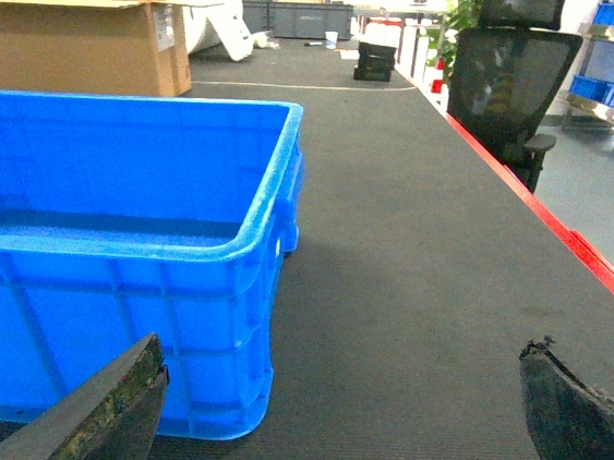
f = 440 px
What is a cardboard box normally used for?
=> Storing or shipping things
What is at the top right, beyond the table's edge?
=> It is a black office chair.
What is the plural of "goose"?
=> Geese
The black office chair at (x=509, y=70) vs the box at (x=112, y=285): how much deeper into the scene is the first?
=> Around 1764 mm
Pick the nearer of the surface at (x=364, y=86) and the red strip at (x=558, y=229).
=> The red strip at (x=558, y=229)
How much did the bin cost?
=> I can't tell the bin's price from the photo.
